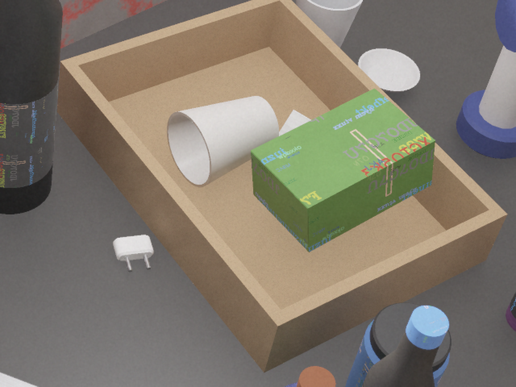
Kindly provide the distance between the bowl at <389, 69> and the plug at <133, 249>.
45 cm
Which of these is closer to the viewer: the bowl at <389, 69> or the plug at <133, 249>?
the plug
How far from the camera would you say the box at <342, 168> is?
122 cm
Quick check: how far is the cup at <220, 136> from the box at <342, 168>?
14 cm
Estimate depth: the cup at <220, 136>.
128 cm
